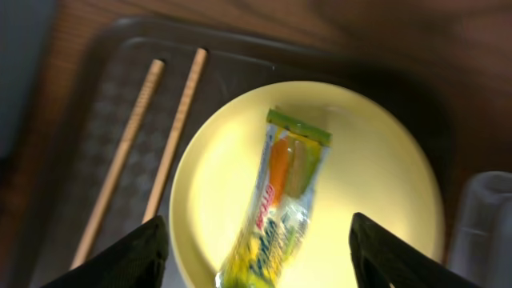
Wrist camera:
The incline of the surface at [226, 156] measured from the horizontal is 9 degrees.
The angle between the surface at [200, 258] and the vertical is 60 degrees.
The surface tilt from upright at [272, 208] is 72 degrees.
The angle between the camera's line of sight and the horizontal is 81 degrees.
